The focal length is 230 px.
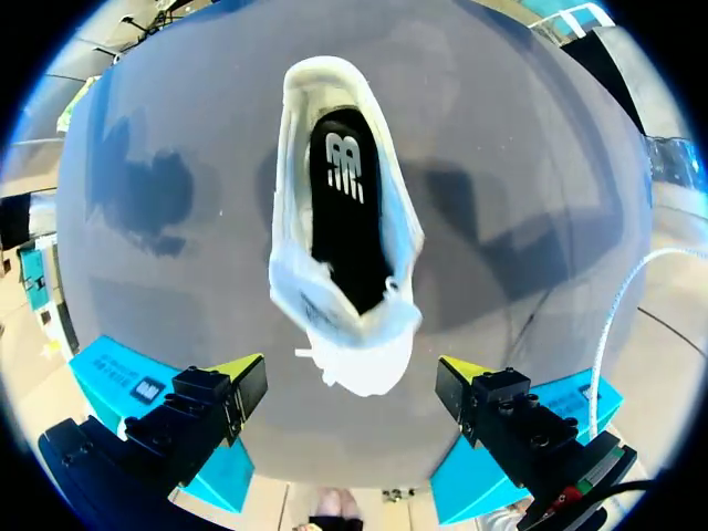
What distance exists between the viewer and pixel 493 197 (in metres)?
0.213

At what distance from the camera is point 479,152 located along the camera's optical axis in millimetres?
202

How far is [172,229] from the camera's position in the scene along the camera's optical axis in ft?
0.744

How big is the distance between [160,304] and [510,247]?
0.469m

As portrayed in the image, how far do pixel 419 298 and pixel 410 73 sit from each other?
9.88 inches

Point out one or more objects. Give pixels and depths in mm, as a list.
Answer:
- shoe (290, 211): 135 mm

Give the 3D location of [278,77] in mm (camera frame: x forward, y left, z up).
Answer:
(183, 82, 213)

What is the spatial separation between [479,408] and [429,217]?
0.625ft

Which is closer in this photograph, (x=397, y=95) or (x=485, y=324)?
(x=397, y=95)

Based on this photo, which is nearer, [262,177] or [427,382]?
[262,177]

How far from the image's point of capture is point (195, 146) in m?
0.201

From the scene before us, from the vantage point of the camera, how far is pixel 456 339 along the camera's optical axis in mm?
255

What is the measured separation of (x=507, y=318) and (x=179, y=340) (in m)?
0.457

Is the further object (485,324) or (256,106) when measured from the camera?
(485,324)

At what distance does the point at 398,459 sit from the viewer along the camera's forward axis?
1.064 feet

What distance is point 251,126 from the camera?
7.82 inches

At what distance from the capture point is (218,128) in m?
0.197

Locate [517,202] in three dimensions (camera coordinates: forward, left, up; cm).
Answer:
(21.3, -19.0, 7.8)
